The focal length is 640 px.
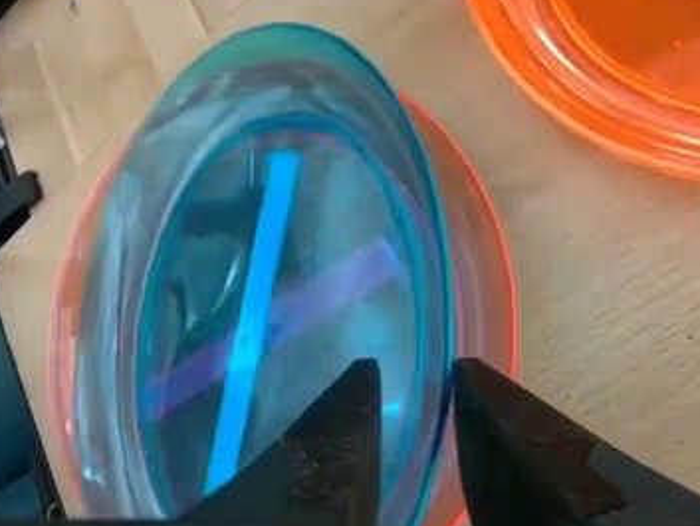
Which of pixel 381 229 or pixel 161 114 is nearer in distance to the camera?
pixel 381 229

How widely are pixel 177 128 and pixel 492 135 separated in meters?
0.096

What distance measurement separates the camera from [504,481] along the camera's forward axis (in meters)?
0.075

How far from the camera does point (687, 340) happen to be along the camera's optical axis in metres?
0.142

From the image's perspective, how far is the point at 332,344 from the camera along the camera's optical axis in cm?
17.3

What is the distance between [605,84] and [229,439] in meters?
0.140

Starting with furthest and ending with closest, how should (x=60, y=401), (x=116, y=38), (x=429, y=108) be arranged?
(x=116, y=38)
(x=60, y=401)
(x=429, y=108)

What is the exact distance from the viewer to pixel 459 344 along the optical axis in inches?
5.97

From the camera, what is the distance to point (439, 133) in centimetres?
17.9

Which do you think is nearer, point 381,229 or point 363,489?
point 363,489

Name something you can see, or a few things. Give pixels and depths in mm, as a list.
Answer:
- pink plate (482, 308): 156 mm

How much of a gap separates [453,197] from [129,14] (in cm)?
38.7

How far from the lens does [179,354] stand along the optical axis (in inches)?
7.78

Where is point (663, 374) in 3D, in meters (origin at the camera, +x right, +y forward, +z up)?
(0.071, 0.143, -0.025)

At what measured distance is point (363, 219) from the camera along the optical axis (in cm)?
16.8

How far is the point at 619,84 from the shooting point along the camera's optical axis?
0.505ft

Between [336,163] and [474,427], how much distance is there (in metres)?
0.101

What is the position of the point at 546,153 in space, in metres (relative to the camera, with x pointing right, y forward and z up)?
(0.051, 0.164, 0.028)
